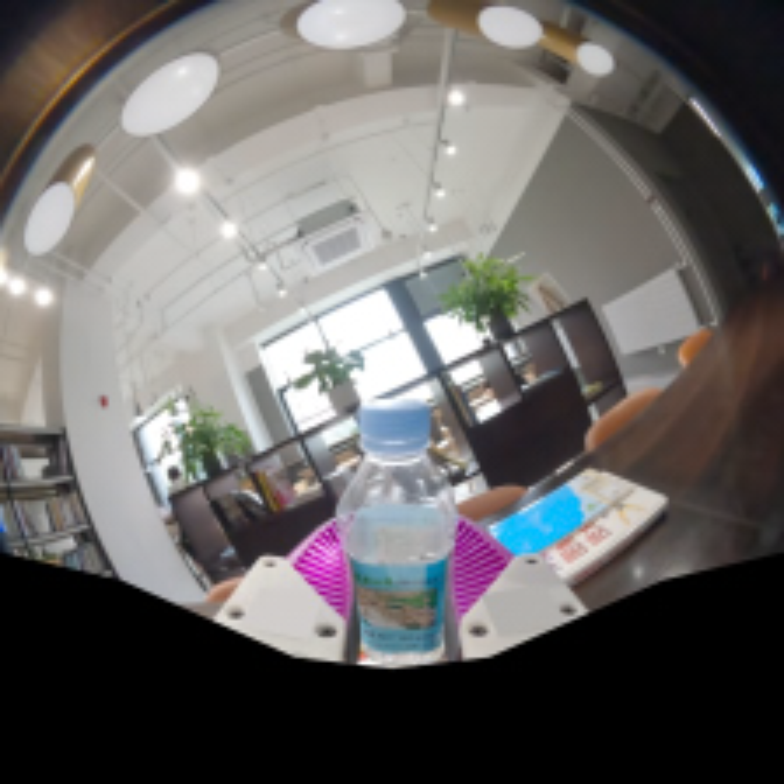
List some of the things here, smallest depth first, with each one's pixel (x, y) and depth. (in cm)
- orange chair: [495, 498], 72.0 cm
- orange chair: [628, 411], 73.3 cm
- green potted plant: [204, 439], 157.4 cm
- green potted plant: [491, 292], 159.6 cm
- green potted plant: [330, 372], 178.6 cm
- white ceiling air conditioner: [334, 236], 311.1 cm

